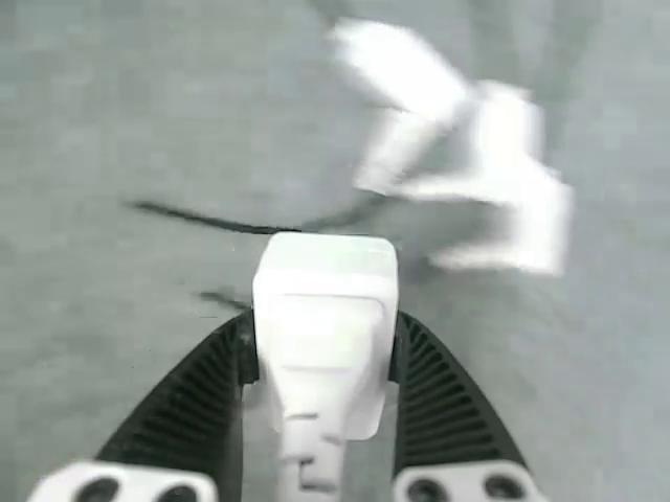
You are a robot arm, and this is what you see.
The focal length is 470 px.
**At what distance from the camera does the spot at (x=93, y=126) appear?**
194 mm

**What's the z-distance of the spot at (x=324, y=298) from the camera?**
114 mm

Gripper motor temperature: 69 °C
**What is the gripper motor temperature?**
69 °C

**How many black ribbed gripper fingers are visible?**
two

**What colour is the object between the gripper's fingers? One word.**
white

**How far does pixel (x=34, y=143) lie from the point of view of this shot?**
189 mm

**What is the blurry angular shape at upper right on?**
a grey surface

